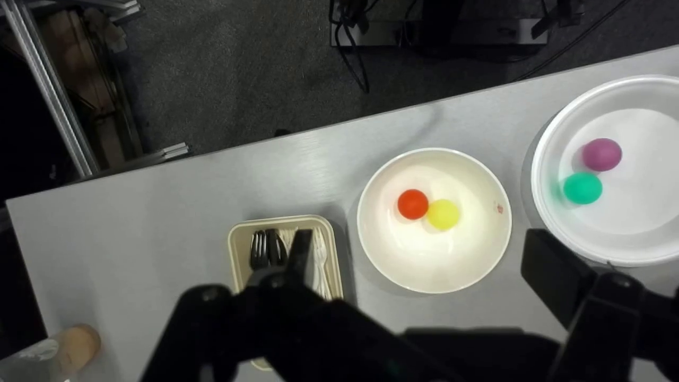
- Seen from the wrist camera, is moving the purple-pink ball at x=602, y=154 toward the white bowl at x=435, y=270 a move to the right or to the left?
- Left.
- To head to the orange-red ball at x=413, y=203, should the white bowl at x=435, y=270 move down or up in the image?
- Up.
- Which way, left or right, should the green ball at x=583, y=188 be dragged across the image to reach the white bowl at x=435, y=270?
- Left.
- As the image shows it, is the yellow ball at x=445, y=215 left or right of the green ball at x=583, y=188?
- Left.
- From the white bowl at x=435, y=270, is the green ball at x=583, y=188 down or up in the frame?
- Up.
